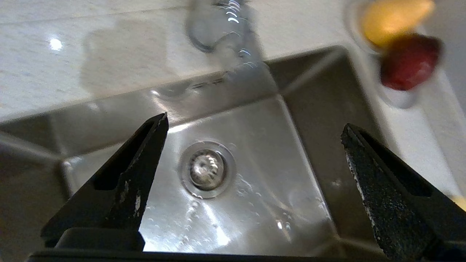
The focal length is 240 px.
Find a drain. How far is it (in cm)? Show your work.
Position in the image: (208, 169)
Opposite edges: (186, 188), (226, 148)
Apparent size = sqrt((226 - 186)^2 + (188 - 148)^2) = 57 px
True size: about 11.9 cm
Distance = focal length * true size / apparent size = 240 * 11.9 / 57 = 50.1 cm
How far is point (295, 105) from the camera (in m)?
0.581
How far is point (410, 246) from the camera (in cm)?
7.7
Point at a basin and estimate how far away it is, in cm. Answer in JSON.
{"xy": [264, 116], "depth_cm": 57.0}
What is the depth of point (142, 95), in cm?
28.5
